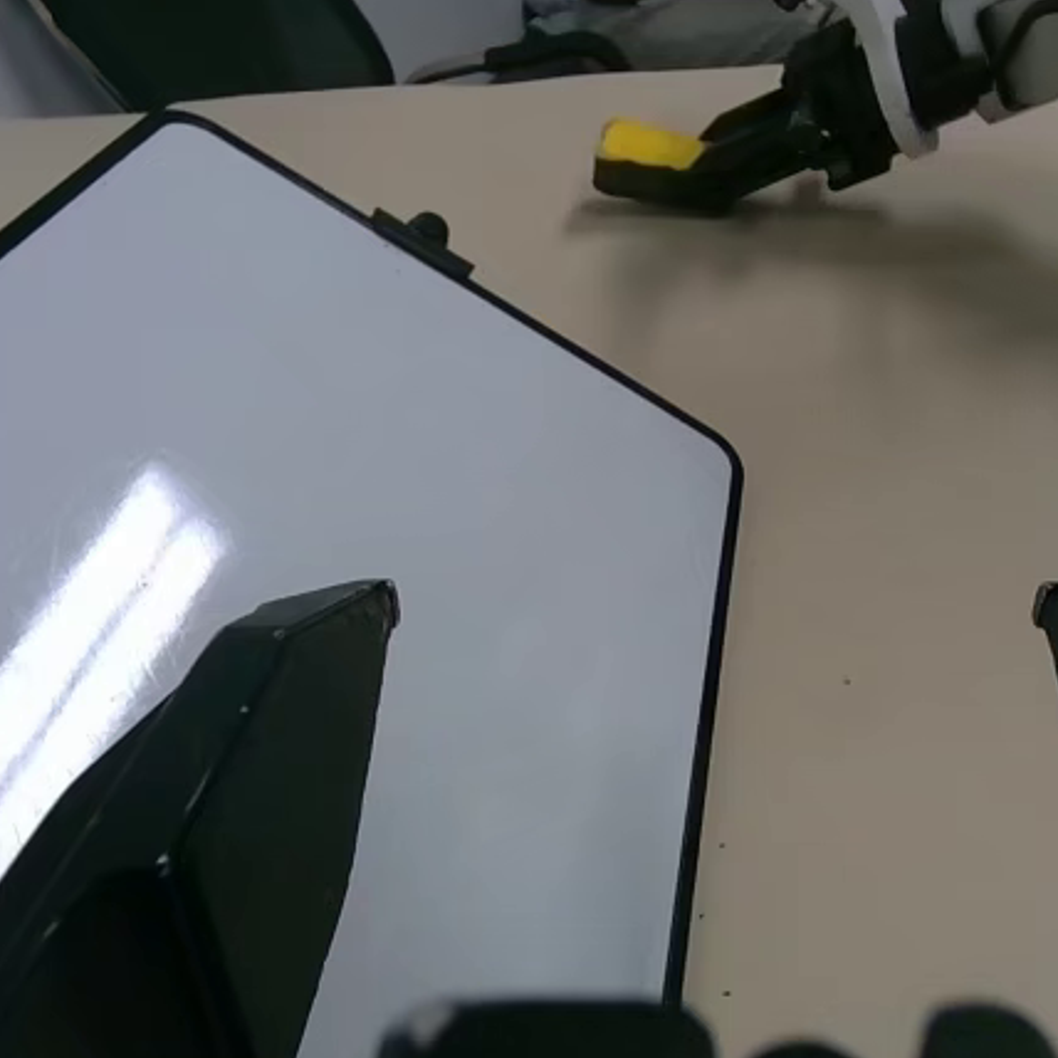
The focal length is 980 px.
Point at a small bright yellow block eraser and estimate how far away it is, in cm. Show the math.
Pixel: (626, 142)
Edges: (601, 137), (701, 154)
Size in pixels = √((701 - 601)² + (154 - 137)²) = 101 px
Actual size ≈ 4.6 cm
Distance from the camera = focal length × actual size / size in pixels = 980 × 4.6 / 101 = 44.6 cm
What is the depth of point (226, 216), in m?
0.239
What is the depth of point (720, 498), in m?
0.291
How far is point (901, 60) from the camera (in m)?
0.372
